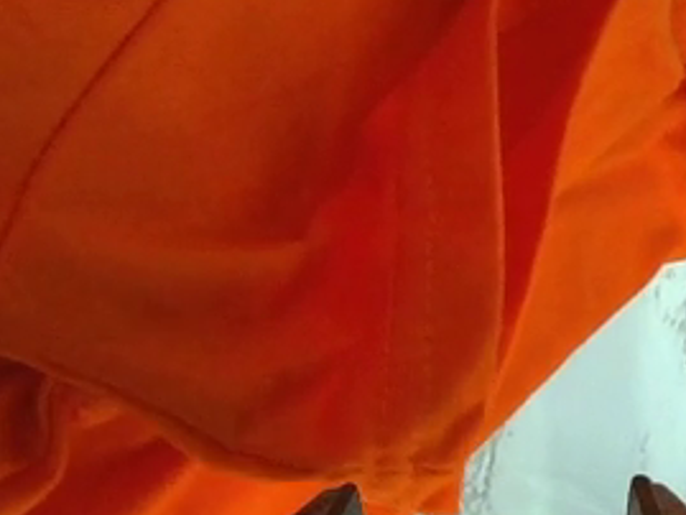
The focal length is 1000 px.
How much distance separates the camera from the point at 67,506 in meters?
0.161

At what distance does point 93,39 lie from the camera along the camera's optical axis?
140mm

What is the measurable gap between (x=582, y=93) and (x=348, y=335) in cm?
7.1

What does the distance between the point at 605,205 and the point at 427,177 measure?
10.7 cm

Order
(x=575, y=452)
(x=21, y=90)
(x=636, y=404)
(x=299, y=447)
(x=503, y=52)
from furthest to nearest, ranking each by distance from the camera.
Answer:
(x=636, y=404)
(x=575, y=452)
(x=503, y=52)
(x=299, y=447)
(x=21, y=90)

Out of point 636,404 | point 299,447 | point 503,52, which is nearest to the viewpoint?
point 299,447

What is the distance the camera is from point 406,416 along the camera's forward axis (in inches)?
6.50

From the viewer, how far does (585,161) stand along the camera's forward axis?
227 millimetres

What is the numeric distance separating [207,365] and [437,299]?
3.9cm

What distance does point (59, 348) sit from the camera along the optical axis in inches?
5.42

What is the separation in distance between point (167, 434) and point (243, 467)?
0.014 meters

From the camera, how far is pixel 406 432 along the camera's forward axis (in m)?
0.165

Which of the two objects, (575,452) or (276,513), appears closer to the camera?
(276,513)

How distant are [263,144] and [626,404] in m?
0.212

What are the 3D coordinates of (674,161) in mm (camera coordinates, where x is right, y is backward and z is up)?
(93, -277, 27)

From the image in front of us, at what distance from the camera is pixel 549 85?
197 mm

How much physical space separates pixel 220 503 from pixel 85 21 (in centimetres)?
9.3

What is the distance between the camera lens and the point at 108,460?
16.6 centimetres

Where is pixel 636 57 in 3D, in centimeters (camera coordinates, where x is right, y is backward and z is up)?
(6.3, -21.4, 4.3)

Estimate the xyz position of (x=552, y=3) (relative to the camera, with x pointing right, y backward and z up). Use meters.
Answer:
(0.042, -0.203, 0.050)

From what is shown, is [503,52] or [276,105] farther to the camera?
[503,52]

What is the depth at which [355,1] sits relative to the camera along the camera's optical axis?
0.176 metres
